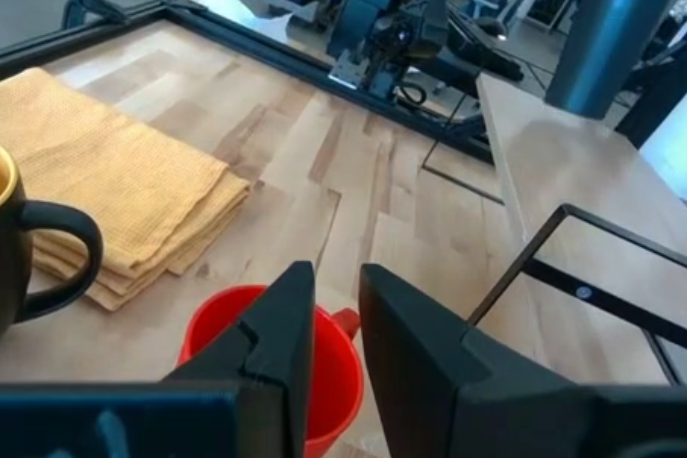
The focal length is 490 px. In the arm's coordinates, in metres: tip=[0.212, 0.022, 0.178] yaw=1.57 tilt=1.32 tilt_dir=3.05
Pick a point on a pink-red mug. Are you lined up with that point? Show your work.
Pink-red mug: pixel (329, 387)
Going straight down, the gripper lands: below the image
Error right in the image ≈ 0.047 m
Error up in the image ≈ 0.056 m
Image right, in the arm's axes = (cos(yaw), sin(yaw)) = (cos(1.57), sin(1.57)) = (0.001, 1.000)
Image up, in the arm's axes = (-sin(yaw), cos(yaw)) = (-1.000, 0.001)
Move = error right · image right + error up · image up = 0.047 · (0.001, 1.000) + 0.056 · (-1.000, 0.001) = (-0.056, 0.047) m
Goal = tip + move = (0.212, 0.022) + (-0.056, 0.047) = (0.156, 0.069) m
Distance to move = √((-0.056)² + 0.047²) = 0.073 m
Lined up (within 0.02 m)? 0.073 ≥ 0.02, so no
